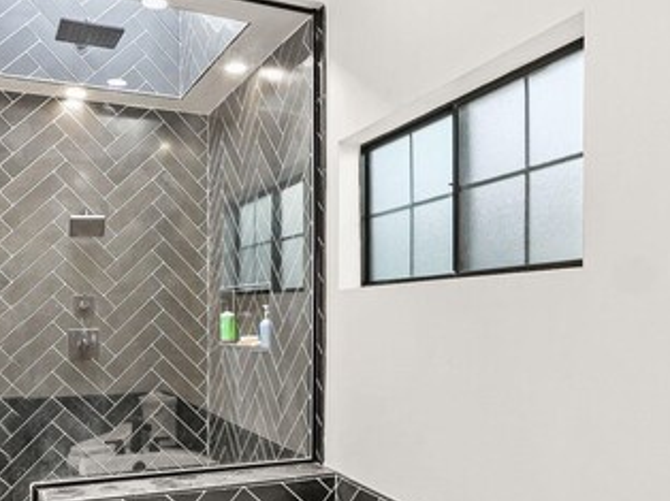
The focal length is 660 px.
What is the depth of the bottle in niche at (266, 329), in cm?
308.4
